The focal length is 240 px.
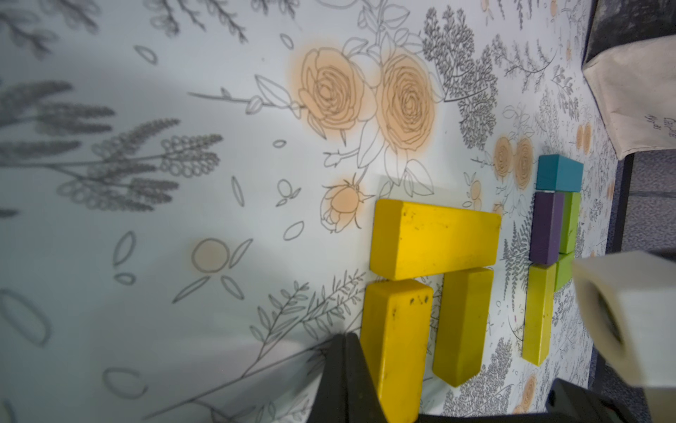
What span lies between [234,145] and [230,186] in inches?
0.44

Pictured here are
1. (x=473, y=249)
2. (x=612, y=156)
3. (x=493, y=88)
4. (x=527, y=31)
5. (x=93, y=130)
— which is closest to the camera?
(x=93, y=130)

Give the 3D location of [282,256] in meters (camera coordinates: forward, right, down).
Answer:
(0.080, -0.020, 0.015)

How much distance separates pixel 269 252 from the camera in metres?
0.077

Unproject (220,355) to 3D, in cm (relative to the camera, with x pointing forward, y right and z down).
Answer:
(7.1, -3.6, 4.1)

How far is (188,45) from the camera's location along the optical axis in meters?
0.060

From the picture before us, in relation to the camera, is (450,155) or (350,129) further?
(450,155)

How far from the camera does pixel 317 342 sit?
0.299 ft

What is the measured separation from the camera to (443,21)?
0.118 meters

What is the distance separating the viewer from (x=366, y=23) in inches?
3.60

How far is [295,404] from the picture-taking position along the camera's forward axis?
8.8 cm

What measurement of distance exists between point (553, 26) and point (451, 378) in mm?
278

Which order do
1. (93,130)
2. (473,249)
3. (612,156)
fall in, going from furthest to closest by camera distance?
(612,156)
(473,249)
(93,130)

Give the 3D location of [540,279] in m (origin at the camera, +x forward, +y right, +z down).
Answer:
(0.217, 0.182, 0.059)

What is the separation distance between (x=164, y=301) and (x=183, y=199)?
0.083ft

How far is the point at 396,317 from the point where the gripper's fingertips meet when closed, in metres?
0.024

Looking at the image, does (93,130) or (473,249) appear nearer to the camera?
(93,130)

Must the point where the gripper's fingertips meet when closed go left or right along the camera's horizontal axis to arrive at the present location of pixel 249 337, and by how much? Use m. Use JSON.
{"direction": "left", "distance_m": 0.029}

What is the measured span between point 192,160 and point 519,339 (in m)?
0.295

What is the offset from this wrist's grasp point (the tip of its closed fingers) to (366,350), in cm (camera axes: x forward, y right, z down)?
(0.3, 1.0, 0.4)

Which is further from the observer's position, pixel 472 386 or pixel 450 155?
pixel 472 386

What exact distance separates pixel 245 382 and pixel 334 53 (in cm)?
10.8

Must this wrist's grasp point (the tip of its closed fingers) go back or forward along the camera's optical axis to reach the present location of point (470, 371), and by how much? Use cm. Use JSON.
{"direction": "forward", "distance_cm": 4.2}

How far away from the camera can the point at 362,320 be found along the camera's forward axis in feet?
0.334

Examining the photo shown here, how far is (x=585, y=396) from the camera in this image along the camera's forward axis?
11.9cm

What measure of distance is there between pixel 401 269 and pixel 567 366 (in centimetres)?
47.5

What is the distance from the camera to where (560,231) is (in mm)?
222
